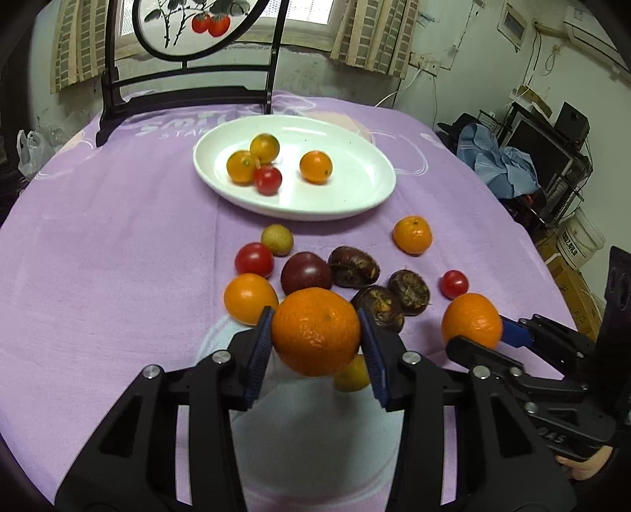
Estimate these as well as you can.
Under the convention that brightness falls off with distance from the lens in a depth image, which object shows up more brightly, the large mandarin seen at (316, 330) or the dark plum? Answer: The large mandarin
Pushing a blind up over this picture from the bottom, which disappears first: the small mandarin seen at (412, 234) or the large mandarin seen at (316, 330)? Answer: The large mandarin
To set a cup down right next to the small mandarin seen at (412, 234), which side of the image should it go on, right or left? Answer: Right
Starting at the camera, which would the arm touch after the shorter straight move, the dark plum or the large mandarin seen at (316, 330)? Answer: The large mandarin
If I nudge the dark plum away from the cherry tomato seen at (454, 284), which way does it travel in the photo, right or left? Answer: Left
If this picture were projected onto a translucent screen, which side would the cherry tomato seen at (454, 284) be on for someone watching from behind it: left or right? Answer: Left
